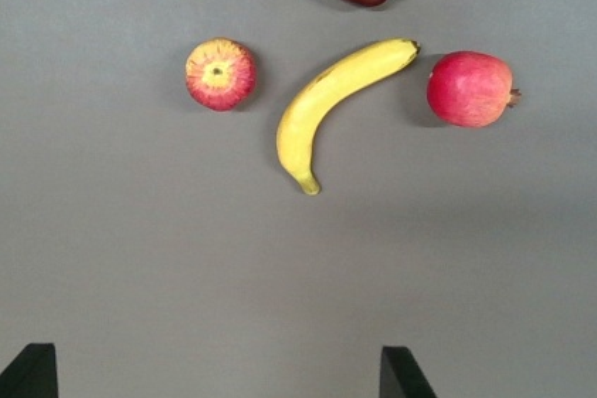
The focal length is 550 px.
Would pulling the apple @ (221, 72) toward the banana mean dragging it to the left in the image? No.
If a pointer landed on the banana when it was meant for the apple, which direction would correct it, right or left? Left.
